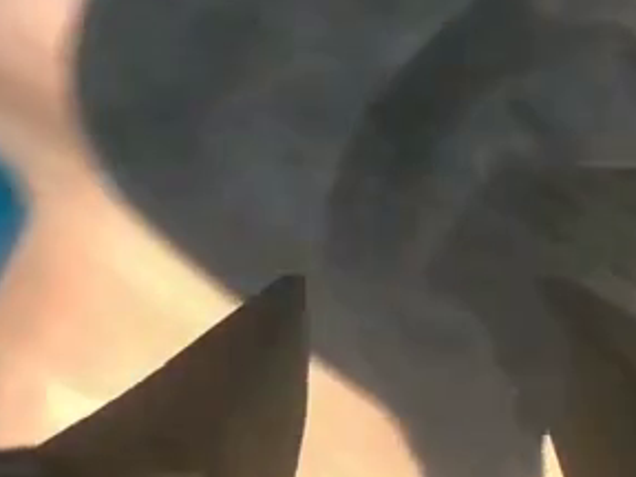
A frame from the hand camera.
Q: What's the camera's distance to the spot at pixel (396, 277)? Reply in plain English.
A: Estimated at 20.7 centimetres.
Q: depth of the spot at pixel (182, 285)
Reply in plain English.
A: Close to 23.6 centimetres.
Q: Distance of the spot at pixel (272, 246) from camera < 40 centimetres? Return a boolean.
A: true
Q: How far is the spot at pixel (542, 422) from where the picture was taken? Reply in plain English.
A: Roughly 21.2 centimetres from the viewpoint.
